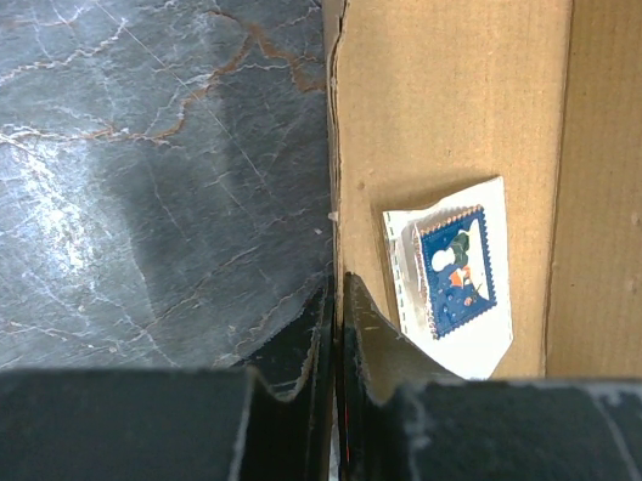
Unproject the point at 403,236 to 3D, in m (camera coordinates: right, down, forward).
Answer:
(0.026, -0.001, 0.151)

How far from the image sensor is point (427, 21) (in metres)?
0.140

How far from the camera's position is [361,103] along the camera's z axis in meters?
0.141

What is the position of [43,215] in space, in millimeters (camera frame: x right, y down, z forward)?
(-70, -6, 123)

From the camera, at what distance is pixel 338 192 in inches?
5.59

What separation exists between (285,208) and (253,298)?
29 millimetres

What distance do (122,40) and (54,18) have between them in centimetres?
1.5

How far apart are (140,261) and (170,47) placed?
0.188 feet

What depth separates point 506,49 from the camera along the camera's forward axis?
15.0 centimetres

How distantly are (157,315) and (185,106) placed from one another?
0.059 meters

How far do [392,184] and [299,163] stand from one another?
31mm

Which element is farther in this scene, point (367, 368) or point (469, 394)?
point (367, 368)

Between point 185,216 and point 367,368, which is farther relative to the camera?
point 185,216

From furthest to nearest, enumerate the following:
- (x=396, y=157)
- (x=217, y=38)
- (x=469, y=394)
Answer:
(x=396, y=157)
(x=217, y=38)
(x=469, y=394)

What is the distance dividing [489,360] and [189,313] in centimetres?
10.9

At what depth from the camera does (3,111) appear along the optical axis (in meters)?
0.114

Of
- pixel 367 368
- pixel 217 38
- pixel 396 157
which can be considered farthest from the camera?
pixel 396 157

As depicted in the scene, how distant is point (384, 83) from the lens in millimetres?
141

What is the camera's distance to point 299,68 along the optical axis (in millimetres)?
132

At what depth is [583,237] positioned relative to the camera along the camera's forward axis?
168 mm

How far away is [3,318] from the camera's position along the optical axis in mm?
126

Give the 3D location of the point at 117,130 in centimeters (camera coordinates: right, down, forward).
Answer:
(-5.2, -2.8, 12.3)
